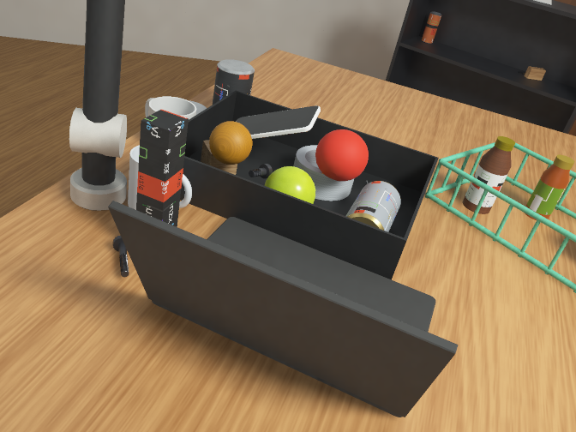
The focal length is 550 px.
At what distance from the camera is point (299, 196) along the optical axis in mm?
815

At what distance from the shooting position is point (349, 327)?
46.8cm

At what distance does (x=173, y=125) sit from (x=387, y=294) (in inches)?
13.89

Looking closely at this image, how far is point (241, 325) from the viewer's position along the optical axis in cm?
58.2

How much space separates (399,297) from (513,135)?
2.617ft

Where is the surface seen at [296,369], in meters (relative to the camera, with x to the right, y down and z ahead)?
(0.009, 0.170, 0.614)

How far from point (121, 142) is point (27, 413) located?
14.86 inches

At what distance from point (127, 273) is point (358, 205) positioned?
1.136 ft

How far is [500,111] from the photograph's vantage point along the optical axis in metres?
2.631

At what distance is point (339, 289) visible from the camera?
730 millimetres

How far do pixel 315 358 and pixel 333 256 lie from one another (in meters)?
0.243

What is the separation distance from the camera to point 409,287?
763 mm

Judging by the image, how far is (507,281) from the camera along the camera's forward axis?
84.3cm

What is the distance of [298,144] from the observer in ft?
3.504

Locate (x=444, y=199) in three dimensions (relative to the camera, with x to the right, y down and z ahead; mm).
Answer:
(284, -30, 1023)

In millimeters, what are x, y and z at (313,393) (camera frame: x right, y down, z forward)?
(27, 190, 595)

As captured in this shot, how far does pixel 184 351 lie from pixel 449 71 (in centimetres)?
241.1

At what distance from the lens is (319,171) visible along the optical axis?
2.986 feet
